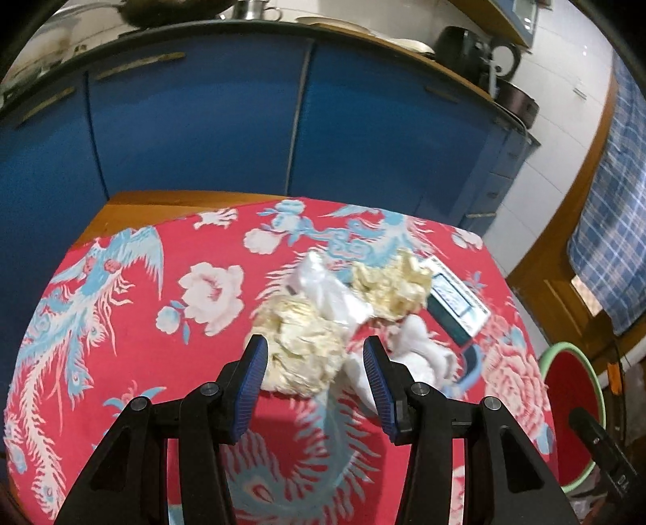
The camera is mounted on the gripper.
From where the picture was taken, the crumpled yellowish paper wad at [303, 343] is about 13.0 cm away.
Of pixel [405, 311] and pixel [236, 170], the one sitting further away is pixel [236, 170].
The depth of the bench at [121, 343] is 14.9 cm.
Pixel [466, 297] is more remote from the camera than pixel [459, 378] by 3.7 cm.
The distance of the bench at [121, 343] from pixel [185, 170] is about 35.5 cm.
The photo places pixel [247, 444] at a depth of 12.8 cm.
